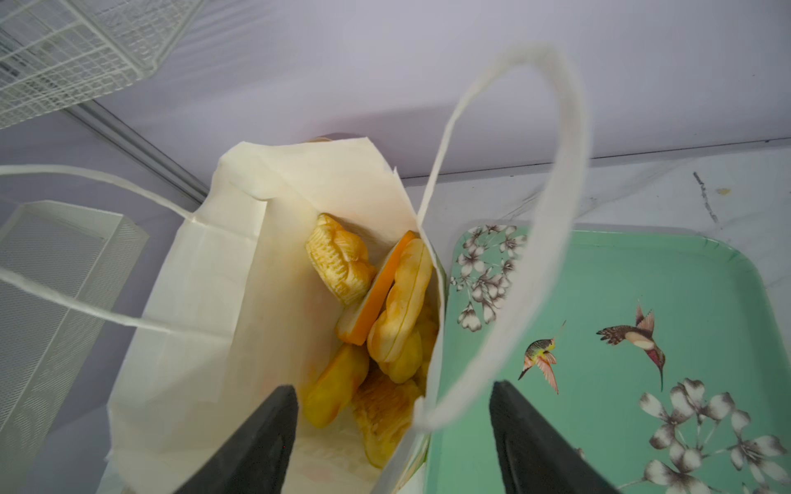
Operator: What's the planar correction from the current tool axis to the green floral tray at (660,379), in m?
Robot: Right: 0.27 m / down: 0.16 m.
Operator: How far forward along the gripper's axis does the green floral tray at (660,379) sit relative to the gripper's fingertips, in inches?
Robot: 5 in.
